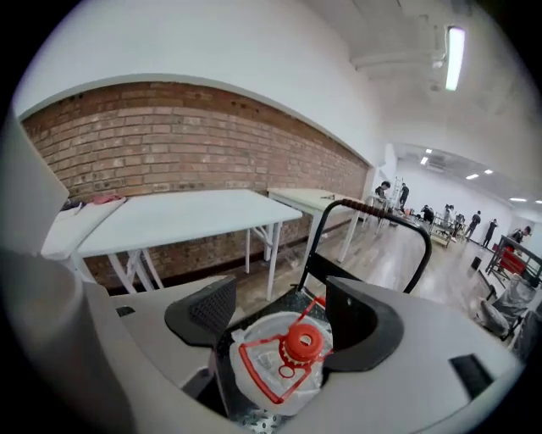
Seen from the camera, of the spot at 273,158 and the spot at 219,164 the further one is the spot at 273,158.
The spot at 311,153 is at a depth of 129.3 centimeters.
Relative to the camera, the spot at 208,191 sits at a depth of 77.4 centimeters.
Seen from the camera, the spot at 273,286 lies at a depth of 101.8 centimeters.
